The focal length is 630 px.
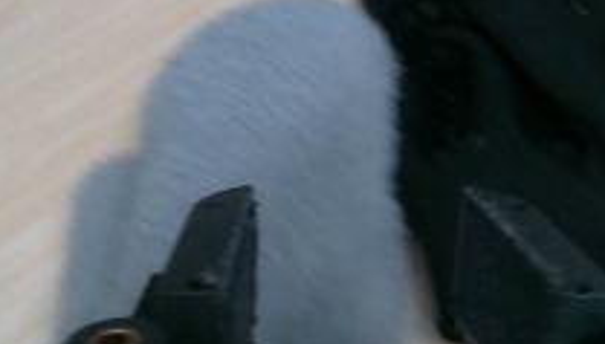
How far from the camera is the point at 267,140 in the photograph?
0.18m

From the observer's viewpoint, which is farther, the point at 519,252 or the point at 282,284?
the point at 282,284

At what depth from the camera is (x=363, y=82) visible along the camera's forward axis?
0.19 meters

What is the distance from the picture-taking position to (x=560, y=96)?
18.7 cm

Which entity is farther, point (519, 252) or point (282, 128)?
point (282, 128)

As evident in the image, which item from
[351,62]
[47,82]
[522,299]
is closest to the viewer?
[522,299]

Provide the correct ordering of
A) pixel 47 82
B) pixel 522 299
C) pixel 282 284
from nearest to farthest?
pixel 522 299
pixel 282 284
pixel 47 82

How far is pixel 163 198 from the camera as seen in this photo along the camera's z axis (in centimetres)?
17.8

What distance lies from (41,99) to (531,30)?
16.8 centimetres

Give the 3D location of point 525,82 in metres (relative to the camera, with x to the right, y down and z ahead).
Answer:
(0.068, -0.027, 0.192)

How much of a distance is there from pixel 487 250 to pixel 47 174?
0.524 feet

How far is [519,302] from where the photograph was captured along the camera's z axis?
8.2 cm

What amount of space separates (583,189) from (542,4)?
0.248 ft

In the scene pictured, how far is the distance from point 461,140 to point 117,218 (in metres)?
0.11

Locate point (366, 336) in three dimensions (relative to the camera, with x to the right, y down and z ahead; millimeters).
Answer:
(17, 44, 166)

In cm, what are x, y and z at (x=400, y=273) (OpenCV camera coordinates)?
(2.8, 2.9, 17.5)

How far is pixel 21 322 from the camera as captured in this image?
0.18 m

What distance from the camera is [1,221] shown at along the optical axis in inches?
7.83

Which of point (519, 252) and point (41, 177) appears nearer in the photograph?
point (519, 252)

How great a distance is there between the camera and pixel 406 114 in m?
0.20

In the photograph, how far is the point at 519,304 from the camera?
82 millimetres

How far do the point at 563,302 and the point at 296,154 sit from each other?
0.11 m

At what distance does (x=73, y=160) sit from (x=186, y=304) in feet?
0.50
